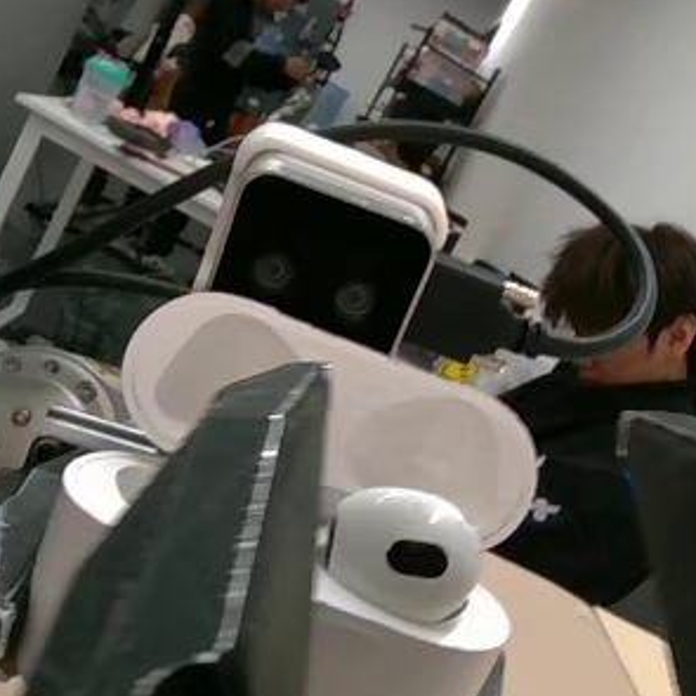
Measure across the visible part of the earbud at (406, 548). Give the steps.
Real size ≈ 1.6 cm
Opposite edges: (394, 615), (417, 492)
Size in the image = √((417 − 394)² + (615 − 492)²) = 125 px
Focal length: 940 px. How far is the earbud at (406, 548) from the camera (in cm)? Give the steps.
Depth = focal length × real size ÷ size in the image = 940 × 1.6 ÷ 125 = 12.0 cm
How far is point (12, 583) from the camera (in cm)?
11.7
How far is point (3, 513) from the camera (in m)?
0.124
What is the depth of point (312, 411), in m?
0.095
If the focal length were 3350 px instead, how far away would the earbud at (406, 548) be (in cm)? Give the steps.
Depth = focal length × real size ÷ size in the image = 3350 × 1.6 ÷ 125 = 42.9 cm
